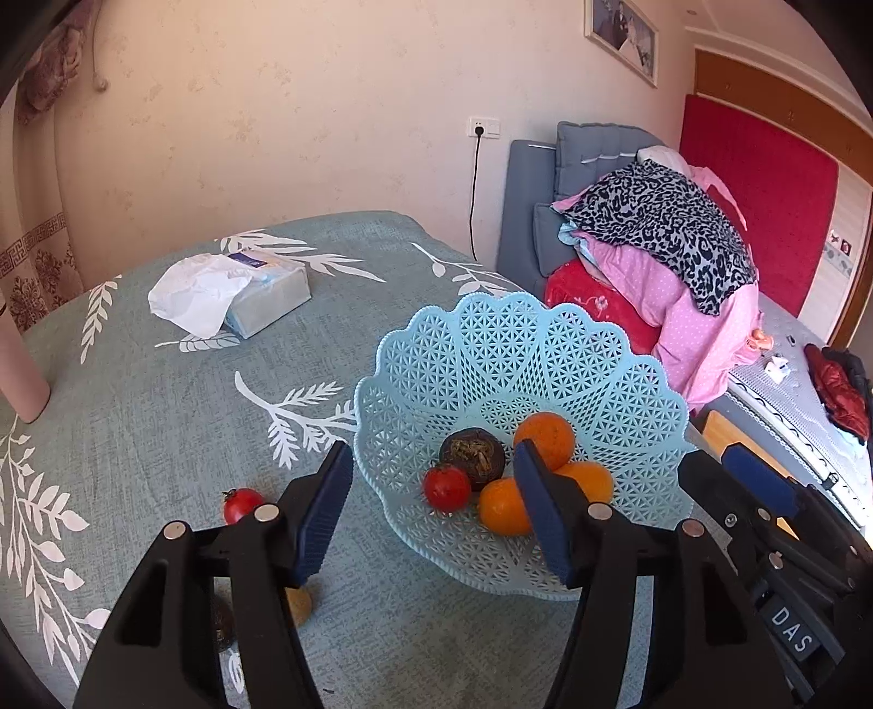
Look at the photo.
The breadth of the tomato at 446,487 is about 2.6 cm.
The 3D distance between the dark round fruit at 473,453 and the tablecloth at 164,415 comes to 24.8 cm.
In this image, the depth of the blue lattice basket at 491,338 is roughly 26.3 cm.
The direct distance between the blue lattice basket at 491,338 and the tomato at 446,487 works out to 13.2 cm.
